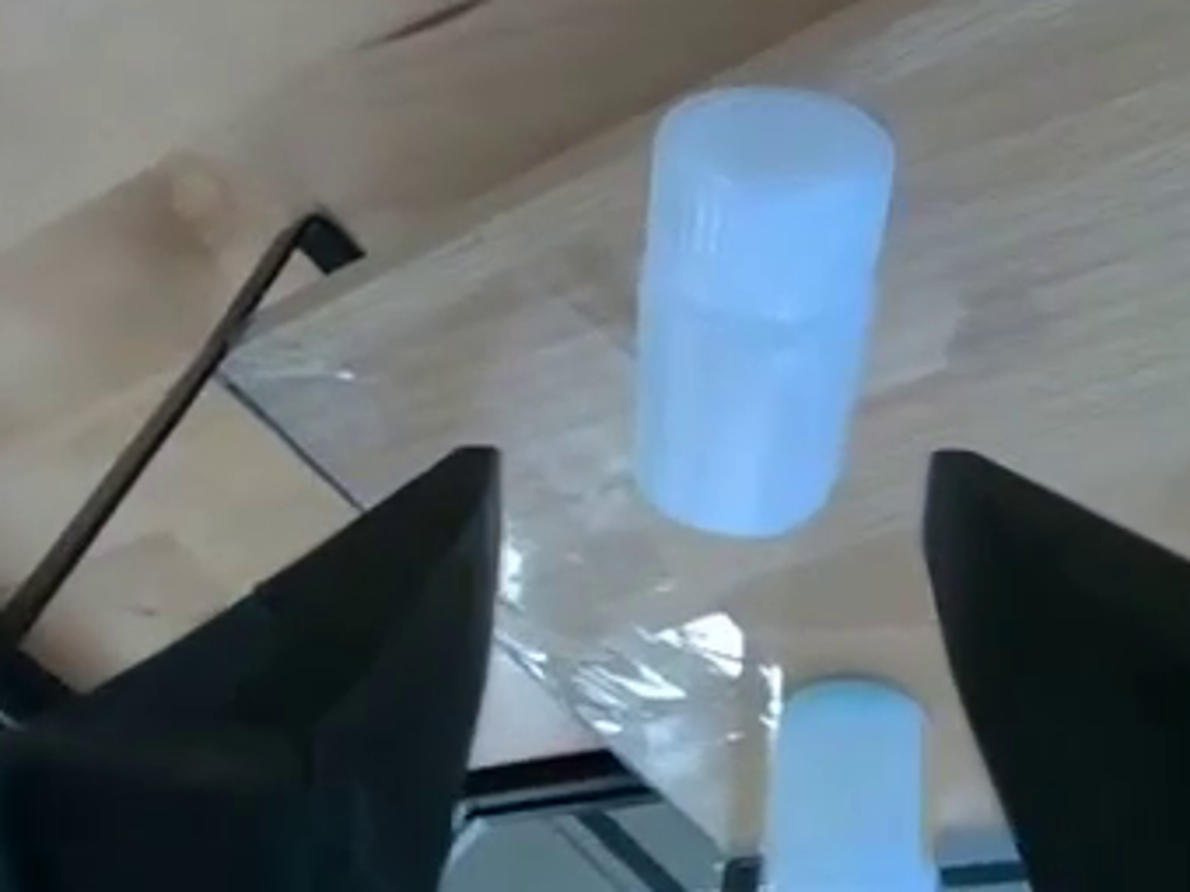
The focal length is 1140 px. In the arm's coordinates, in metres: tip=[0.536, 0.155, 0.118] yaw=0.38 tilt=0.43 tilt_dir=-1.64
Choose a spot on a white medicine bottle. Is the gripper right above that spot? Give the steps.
White medicine bottle: pixel (754, 316)
Going straight down, the gripper lands at: (776, 174)
Offset right in the image: about -0.001 m
Offset up in the image: about -0.018 m
Image right, in the arm's axes = (cos(yaw), sin(yaw)) = (cos(0.38), sin(0.38)) = (0.929, 0.371)
Image up, in the arm's axes = (-sin(yaw), cos(yaw)) = (-0.371, 0.929)
Move = offset right * image right + offset up * image up = -0.001 * (0.929, 0.371) + (-0.018) * (-0.371, 0.929) = (0.006, -0.017) m
New position = tip + move = (0.536, 0.155) + (0.006, -0.017) = (0.542, 0.138) m
Length of the move = sqrt(0.006^2 + (-0.017)^2) = 0.018 m
Lined up (within 0.02 m)? 0.018 < 0.02, so yes
